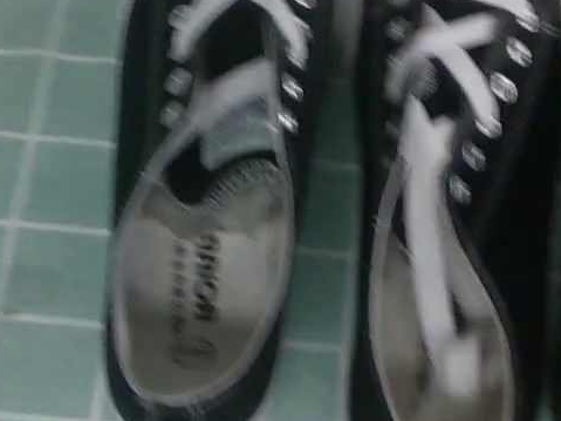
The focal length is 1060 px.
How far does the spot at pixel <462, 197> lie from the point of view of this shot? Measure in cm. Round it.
38 centimeters
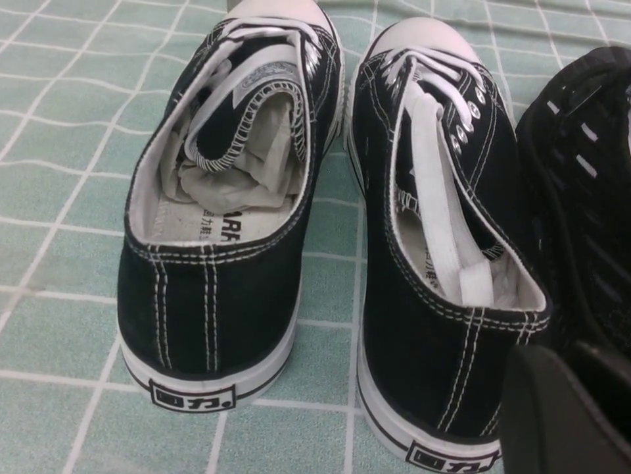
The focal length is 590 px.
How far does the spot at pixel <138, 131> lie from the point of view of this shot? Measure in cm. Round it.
36 centimeters
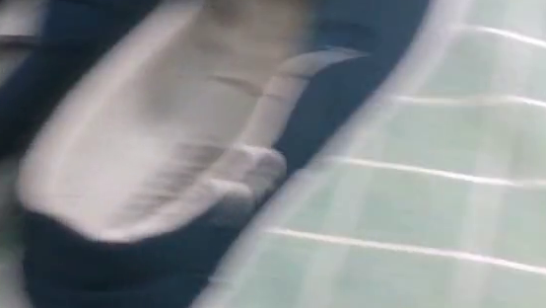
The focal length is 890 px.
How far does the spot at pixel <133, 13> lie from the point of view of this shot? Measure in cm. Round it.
33 centimeters
